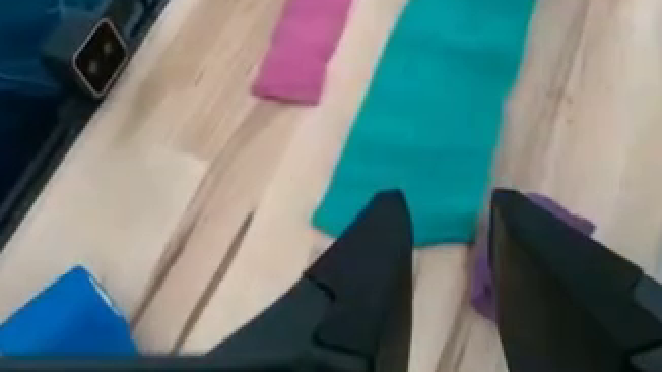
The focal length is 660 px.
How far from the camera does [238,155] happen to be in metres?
0.458

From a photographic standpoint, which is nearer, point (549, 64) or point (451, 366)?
point (451, 366)

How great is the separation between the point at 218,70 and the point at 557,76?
9.89 inches

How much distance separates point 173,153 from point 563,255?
0.408m

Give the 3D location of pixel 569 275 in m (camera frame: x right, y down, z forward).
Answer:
(0.027, 0.010, 0.073)

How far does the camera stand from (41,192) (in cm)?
45.8

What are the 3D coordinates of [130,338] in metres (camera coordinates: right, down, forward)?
(-0.114, 0.086, 0.398)

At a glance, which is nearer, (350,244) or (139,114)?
(350,244)

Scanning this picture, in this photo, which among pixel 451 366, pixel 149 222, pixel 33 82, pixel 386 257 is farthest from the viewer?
pixel 33 82

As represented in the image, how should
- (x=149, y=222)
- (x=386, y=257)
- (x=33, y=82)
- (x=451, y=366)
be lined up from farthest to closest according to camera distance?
1. (x=33, y=82)
2. (x=149, y=222)
3. (x=451, y=366)
4. (x=386, y=257)

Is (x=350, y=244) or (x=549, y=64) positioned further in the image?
(x=549, y=64)

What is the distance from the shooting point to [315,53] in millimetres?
489

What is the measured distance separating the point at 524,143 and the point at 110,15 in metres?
0.306

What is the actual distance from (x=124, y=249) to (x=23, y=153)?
128 mm

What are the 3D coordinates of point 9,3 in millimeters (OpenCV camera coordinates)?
(-247, -141, 512)

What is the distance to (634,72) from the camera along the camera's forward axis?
46.3 centimetres

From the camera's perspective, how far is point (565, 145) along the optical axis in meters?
0.443

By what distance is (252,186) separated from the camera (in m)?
0.447

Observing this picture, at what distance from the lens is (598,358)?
0.065 metres

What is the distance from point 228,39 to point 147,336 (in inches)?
8.74

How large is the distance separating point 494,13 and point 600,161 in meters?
0.141

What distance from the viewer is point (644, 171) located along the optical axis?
1.405 feet

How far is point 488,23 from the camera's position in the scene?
486mm
